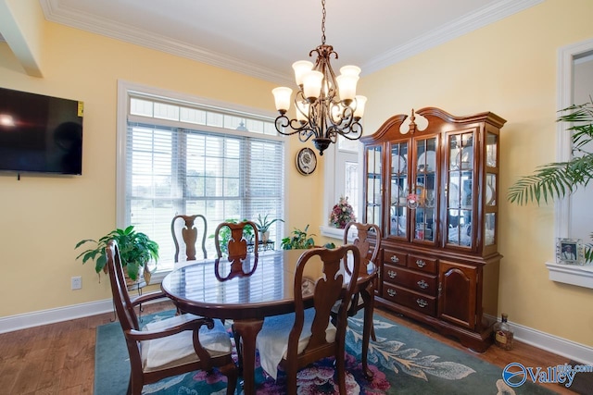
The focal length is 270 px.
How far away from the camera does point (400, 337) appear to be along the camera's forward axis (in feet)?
8.37

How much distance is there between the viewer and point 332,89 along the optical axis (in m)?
2.18

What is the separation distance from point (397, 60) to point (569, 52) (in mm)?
1693

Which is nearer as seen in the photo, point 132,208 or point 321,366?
point 321,366

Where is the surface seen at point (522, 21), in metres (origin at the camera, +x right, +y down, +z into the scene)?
(2.08, -1.63, 2.52)

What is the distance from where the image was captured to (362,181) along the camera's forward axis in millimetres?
3494

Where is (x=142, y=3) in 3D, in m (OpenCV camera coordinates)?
(-1.46, -1.84, 2.58)

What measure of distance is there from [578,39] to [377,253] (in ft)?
7.85

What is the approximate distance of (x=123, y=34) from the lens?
9.80 feet

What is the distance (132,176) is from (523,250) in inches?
162

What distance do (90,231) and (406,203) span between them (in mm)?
3398

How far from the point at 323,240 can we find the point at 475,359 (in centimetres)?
261

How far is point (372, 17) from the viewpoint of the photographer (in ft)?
9.04

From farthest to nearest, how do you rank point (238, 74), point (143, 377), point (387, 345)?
point (238, 74)
point (387, 345)
point (143, 377)

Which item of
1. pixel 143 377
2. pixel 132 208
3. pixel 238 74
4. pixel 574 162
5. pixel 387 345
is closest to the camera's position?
pixel 143 377

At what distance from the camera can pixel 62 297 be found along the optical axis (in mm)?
2799

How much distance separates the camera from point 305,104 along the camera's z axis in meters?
2.24

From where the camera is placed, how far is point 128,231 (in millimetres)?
2814

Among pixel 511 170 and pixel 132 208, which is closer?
pixel 511 170

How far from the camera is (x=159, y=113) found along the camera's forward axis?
332 centimetres

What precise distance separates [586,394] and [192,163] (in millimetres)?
4120

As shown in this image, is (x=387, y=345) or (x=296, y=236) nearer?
(x=387, y=345)

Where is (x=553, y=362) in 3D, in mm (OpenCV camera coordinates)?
(2055, 1318, 2180)
